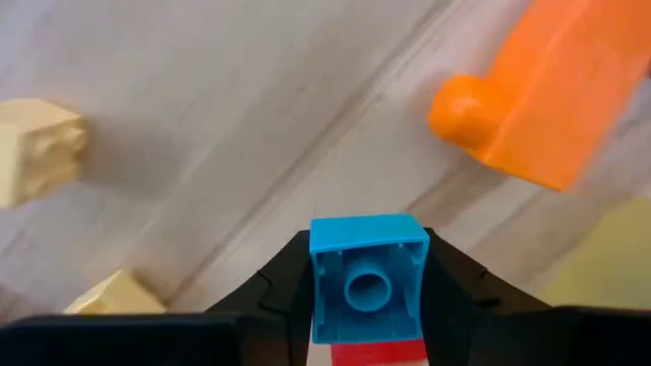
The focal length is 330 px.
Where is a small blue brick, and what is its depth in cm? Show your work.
Pixel: (369, 249)
Edge pixels: (368, 216), (372, 342)
Size in the image = √((372 − 368)² + (342 − 216)²) = 126 px
Real size ≈ 3.5 cm
Distance = focal length × real size / size in the image = 330 × 3.5 / 126 = 9.2 cm
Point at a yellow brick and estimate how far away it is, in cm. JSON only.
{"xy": [44, 136], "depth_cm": 11.6}
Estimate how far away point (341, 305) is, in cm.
9.5
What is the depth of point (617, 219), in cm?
17.1
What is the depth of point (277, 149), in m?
0.148
